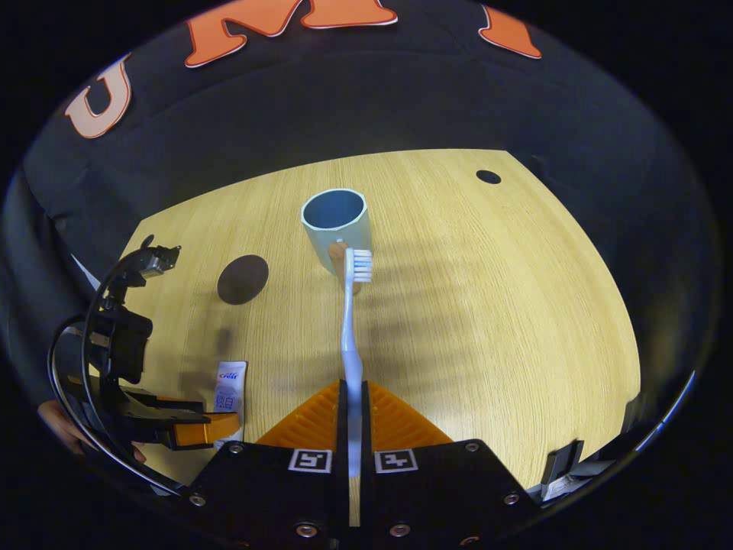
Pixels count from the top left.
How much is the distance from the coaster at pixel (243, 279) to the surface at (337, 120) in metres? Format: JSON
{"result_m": 0.382}
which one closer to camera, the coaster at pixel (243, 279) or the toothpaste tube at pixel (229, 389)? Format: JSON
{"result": "toothpaste tube"}
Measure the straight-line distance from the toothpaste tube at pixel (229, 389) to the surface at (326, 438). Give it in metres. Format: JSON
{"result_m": 0.224}
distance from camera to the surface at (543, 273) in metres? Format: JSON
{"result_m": 0.286}
